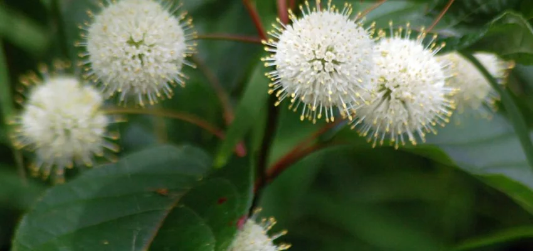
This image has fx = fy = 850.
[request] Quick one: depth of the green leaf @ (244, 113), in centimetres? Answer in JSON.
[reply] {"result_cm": 25}
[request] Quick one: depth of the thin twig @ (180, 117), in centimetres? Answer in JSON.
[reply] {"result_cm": 27}
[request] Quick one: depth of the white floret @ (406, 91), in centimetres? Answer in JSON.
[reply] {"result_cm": 23}
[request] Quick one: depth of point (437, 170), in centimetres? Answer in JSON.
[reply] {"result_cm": 35}
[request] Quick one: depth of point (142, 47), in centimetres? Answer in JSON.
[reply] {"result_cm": 23}
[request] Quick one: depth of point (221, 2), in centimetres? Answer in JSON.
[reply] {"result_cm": 34}
